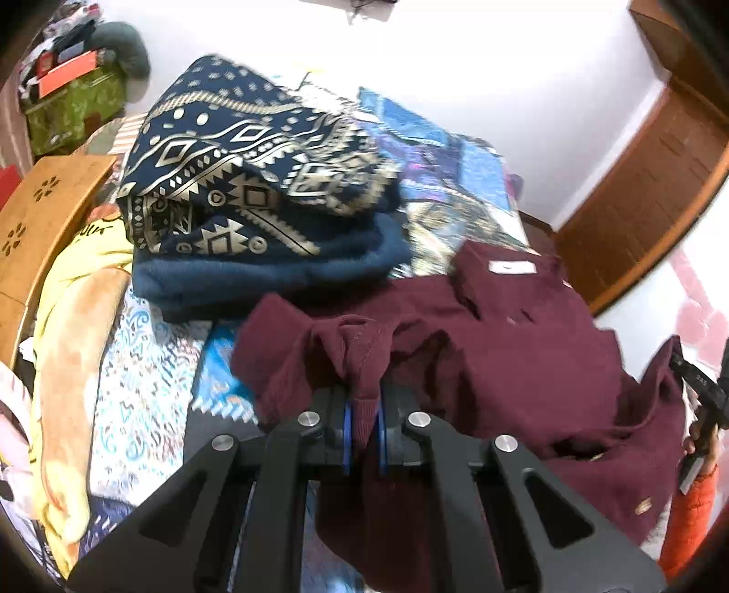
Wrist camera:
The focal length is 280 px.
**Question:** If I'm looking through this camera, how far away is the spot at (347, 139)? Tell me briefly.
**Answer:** 8.5 inches, roughly.

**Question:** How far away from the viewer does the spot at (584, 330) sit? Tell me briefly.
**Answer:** Close to 12.3 inches.

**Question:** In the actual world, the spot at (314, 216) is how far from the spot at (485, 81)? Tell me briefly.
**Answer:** Around 59.2 inches, point to point.

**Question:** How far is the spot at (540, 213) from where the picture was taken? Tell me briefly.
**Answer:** Maybe 73.6 inches.

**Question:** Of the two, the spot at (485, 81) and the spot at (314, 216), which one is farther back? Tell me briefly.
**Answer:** Farther: the spot at (485, 81)

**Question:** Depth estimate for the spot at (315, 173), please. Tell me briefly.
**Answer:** 6.3 inches from the camera.

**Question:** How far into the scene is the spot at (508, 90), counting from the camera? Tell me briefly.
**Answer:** Looks like 41.8 inches.

